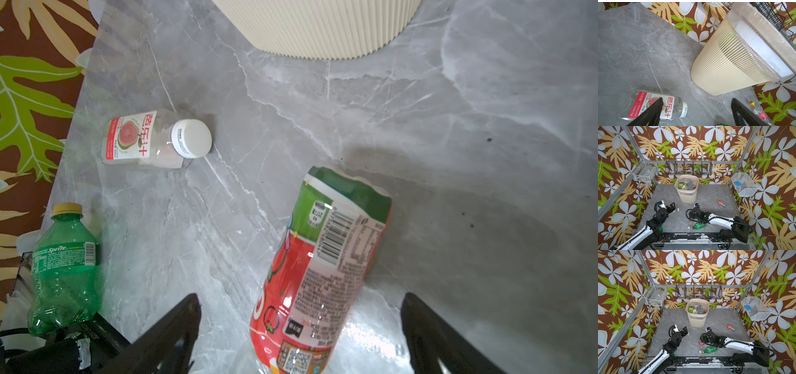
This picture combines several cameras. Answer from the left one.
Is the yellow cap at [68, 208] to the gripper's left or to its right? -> It's left for the yellow cap at [68, 208].
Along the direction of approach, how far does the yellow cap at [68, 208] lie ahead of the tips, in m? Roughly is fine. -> Something like 0.20 m.
